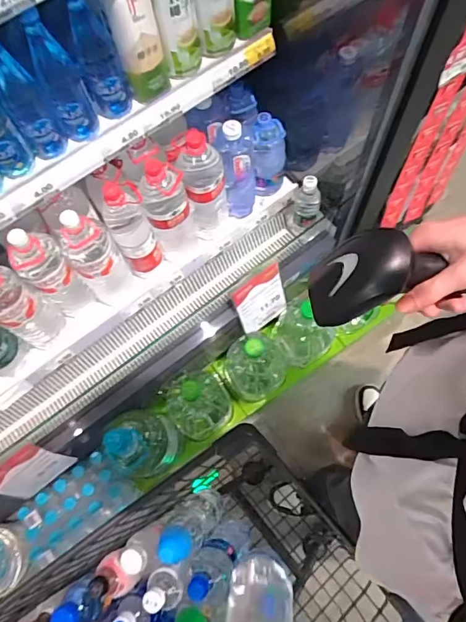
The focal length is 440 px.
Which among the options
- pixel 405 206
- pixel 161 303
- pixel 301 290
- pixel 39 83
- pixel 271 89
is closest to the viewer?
pixel 39 83

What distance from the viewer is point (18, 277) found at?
0.854 m

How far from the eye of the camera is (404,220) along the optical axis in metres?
1.349

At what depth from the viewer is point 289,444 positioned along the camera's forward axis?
1.340m

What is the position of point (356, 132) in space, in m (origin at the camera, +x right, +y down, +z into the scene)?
(0.328, -0.474, 1.181)

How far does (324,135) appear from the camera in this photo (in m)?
1.167

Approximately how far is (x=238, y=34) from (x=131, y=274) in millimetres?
570

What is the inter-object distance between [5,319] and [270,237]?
2.240 feet

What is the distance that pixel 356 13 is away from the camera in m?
1.009

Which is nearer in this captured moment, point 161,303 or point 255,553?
point 255,553

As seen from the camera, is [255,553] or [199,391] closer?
[255,553]

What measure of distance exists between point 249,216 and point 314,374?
20.66 inches

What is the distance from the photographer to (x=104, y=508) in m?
1.094

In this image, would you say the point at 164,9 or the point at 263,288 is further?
the point at 263,288

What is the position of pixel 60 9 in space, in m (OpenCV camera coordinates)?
(-0.243, -0.424, 0.625)

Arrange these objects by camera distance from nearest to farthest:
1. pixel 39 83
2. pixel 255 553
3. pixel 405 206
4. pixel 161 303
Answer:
pixel 39 83 < pixel 255 553 < pixel 161 303 < pixel 405 206

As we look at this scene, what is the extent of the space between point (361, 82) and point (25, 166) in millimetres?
788

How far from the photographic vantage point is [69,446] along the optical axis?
1165mm

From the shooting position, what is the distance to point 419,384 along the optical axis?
0.492m

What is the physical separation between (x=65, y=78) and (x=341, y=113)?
700 millimetres

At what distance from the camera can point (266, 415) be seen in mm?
1336

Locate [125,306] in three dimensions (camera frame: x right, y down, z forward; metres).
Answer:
(-0.267, -0.011, 1.100)

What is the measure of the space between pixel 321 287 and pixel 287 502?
0.620 m
